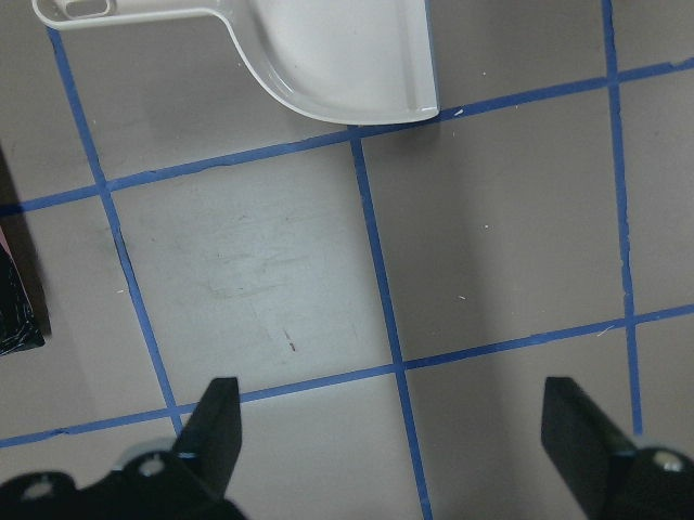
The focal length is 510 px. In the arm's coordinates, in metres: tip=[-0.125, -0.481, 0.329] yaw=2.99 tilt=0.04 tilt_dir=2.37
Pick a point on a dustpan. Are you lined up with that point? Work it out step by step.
Dustpan: at (348, 62)
Spot straight below the gripper: (363, 219)
Offset right in the picture: about -0.011 m
Offset up in the picture: about 0.141 m
Picture right, in the arm's axes = (cos(yaw), sin(yaw)) = (cos(2.99), sin(2.99)) = (-0.989, 0.151)
Picture up, in the arm's axes = (-sin(yaw), cos(yaw)) = (-0.151, -0.989)
Move = offset right * picture right + offset up * picture up = -0.011 * (-0.989, 0.151) + 0.141 * (-0.151, -0.989) = (-0.010, -0.141) m
Target = tip + move = (-0.125, -0.481) + (-0.010, -0.141) = (-0.135, -0.622) m
Length of the move = sqrt((-0.010)^2 + (-0.141)^2) = 0.141 m
Lined up (within 0.02 m)? 0.141 >= 0.02, so no
